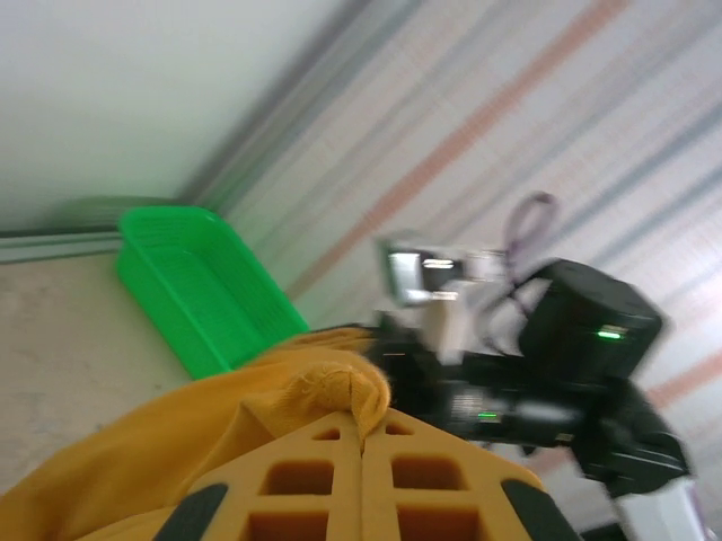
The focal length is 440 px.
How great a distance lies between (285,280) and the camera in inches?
35.03

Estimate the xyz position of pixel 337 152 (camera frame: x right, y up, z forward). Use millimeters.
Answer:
(-35, 215, 822)

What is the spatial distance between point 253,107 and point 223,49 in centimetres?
18.1

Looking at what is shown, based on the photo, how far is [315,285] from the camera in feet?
2.86

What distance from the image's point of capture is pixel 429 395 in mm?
240

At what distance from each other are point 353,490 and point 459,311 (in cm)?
19.7

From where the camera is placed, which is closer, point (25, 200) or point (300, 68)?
point (25, 200)

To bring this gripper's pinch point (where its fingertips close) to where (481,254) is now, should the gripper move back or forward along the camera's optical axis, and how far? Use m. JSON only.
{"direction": "forward", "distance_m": 0.147}

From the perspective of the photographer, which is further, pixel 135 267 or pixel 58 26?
pixel 135 267

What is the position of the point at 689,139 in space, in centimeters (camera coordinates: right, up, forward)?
(49.1, 18.9, 64.0)

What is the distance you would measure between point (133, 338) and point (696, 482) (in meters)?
0.91

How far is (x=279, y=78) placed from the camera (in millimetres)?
831

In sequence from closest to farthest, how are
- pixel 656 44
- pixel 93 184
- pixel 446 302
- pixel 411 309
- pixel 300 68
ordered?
pixel 446 302 < pixel 411 309 < pixel 656 44 < pixel 93 184 < pixel 300 68

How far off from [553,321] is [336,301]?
624mm

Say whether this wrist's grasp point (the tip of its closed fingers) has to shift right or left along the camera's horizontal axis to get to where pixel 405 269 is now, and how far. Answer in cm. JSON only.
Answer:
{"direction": "right", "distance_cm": 2.7}

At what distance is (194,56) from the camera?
0.65m

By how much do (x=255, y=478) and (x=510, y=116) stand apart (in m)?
0.76

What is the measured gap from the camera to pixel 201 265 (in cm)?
90.5

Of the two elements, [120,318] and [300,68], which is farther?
[300,68]

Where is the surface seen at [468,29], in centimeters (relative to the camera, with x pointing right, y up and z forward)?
(18.5, 39.2, 71.9)

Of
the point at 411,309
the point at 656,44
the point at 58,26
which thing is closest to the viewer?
the point at 411,309

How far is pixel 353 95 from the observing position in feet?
2.62

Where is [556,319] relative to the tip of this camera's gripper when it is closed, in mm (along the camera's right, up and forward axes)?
(115, 4, 159)

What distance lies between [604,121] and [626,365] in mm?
556

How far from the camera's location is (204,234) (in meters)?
0.90

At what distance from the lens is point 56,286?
633 millimetres

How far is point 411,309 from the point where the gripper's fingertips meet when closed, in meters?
0.19
